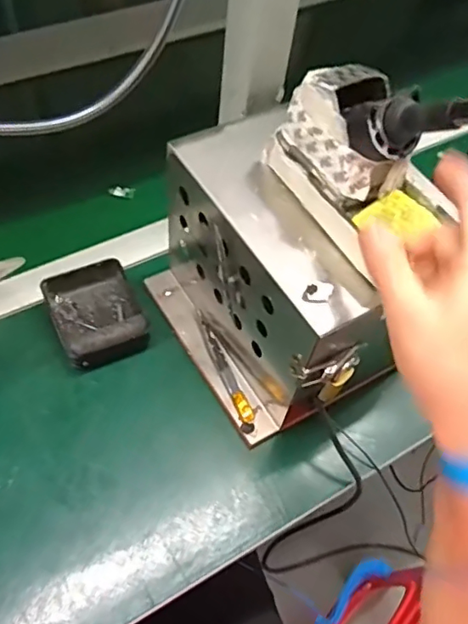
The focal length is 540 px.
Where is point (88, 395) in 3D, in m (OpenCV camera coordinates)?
(-0.128, 0.075, 0.465)

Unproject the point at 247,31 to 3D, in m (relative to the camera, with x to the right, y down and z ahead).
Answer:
(0.010, -0.215, 0.446)

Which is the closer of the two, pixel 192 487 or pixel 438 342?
pixel 438 342

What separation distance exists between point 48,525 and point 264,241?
0.895 feet

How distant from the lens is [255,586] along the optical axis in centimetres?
61.0

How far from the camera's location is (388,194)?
1.251 ft

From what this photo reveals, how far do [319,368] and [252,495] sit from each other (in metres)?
0.136

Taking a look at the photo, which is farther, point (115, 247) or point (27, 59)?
point (27, 59)

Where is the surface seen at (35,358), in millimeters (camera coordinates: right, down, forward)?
(-182, 43, 485)

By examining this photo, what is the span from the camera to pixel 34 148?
1.083 meters

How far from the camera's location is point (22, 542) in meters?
0.392

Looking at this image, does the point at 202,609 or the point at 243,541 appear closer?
the point at 243,541

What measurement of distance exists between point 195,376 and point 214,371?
20mm

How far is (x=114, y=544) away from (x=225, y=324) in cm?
20.9

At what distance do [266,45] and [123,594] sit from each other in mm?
441

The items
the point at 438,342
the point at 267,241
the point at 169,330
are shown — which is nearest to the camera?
the point at 438,342

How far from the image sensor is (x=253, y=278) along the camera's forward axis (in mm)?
388

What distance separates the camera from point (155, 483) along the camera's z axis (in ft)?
1.409

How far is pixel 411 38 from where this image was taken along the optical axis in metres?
1.515

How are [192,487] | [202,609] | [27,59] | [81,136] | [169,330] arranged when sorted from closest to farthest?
1. [192,487]
2. [169,330]
3. [202,609]
4. [27,59]
5. [81,136]

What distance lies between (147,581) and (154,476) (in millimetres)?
82

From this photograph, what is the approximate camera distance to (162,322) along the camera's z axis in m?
0.517

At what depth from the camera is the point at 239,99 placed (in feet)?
1.600
